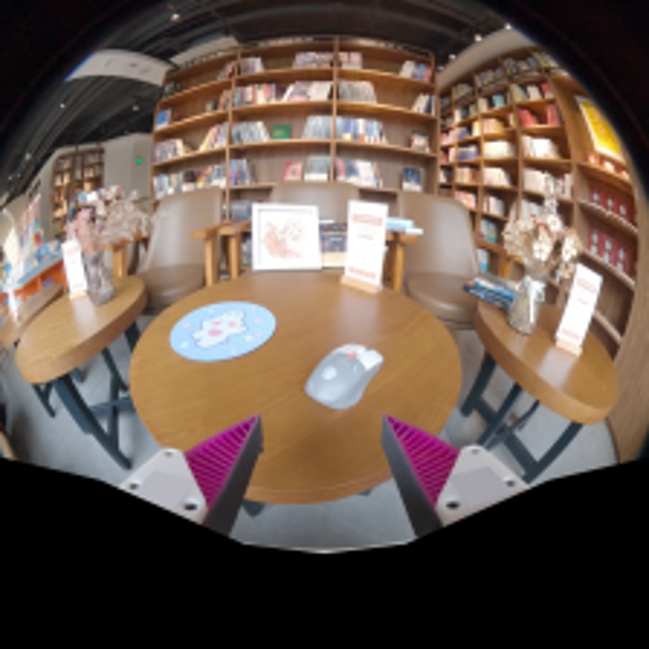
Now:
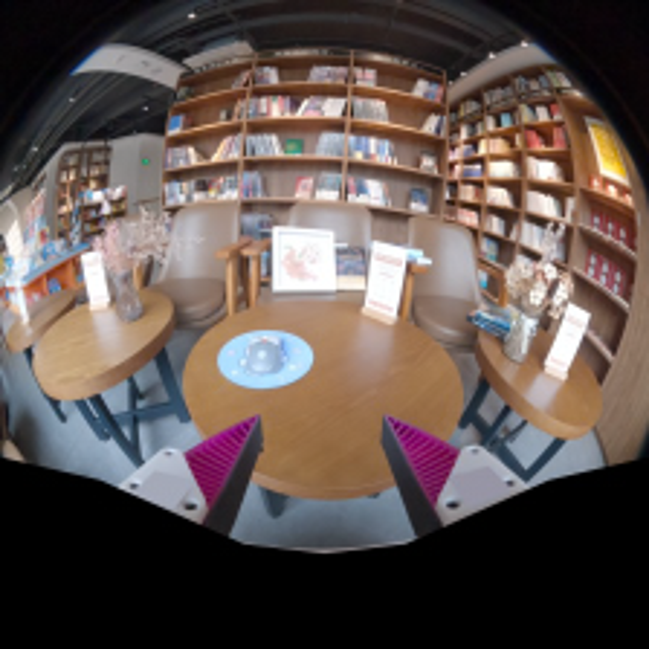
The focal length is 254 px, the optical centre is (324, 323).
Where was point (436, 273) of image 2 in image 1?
[430, 249]
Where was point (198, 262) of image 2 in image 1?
[181, 249]
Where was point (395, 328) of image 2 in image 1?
[379, 297]
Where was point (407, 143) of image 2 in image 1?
[397, 123]
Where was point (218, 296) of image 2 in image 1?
[197, 280]
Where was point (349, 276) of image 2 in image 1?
[335, 253]
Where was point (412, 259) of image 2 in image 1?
[401, 228]
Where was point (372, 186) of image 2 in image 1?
[362, 167]
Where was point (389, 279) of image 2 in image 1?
[369, 241]
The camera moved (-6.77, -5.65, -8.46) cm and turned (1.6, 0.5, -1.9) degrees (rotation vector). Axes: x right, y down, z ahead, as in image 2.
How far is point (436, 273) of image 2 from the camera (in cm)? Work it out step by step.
In image 1: (430, 249)
Lens distortion: too large to triangulate
Depth by eye ≈ 126.0 cm
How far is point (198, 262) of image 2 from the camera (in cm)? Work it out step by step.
In image 1: (181, 249)
Lens distortion: too large to triangulate
Depth by eye ≈ 124.7 cm
